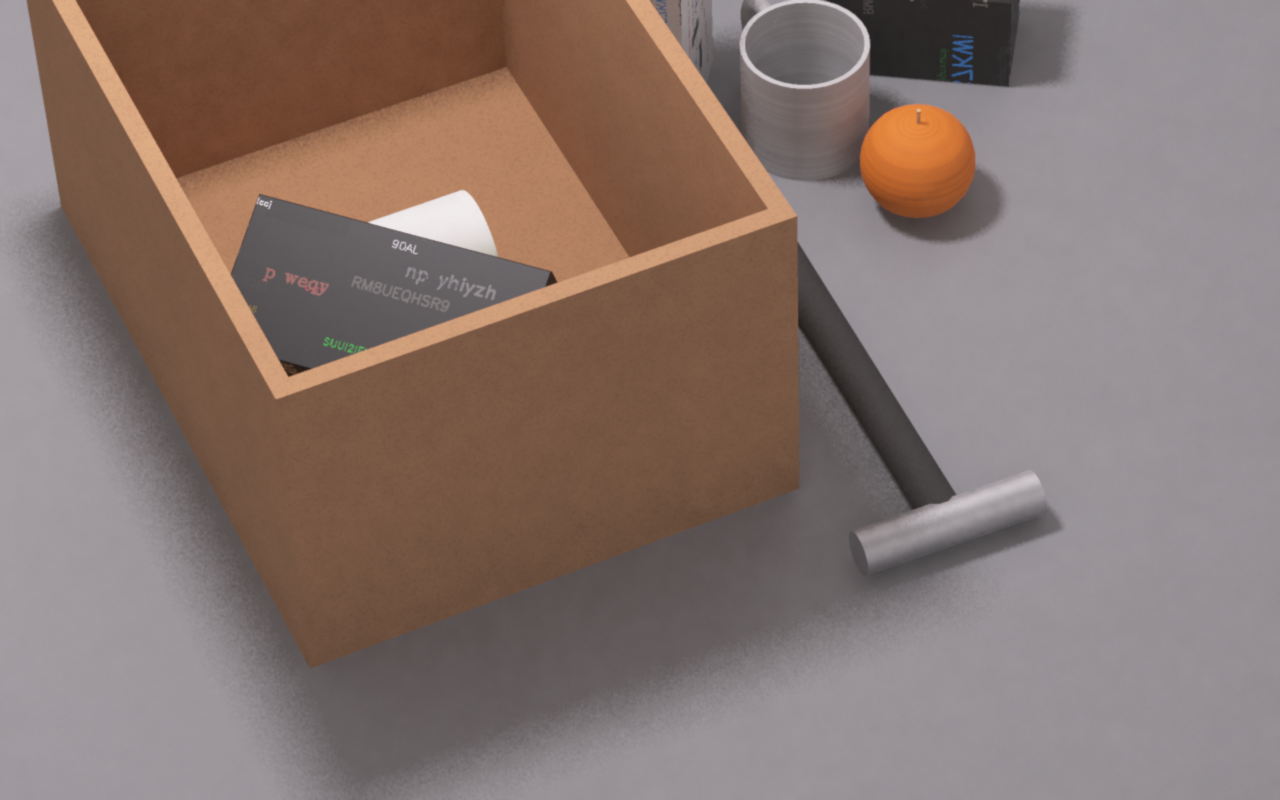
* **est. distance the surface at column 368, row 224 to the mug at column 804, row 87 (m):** 0.3
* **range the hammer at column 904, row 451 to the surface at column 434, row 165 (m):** 0.4
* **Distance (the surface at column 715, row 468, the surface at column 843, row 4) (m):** 0.4
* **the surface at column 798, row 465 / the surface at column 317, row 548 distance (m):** 0.3
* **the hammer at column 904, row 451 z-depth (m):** 2.7
